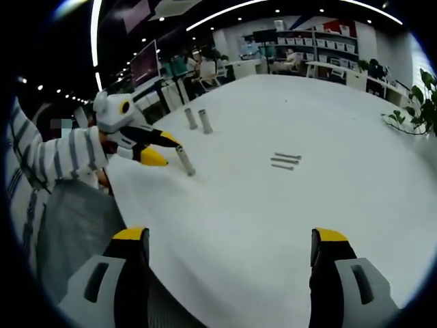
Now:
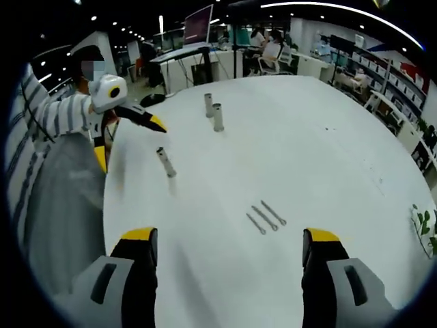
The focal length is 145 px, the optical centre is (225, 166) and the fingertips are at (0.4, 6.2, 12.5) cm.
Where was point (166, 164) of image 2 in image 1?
[185, 162]
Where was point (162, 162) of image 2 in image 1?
[181, 161]
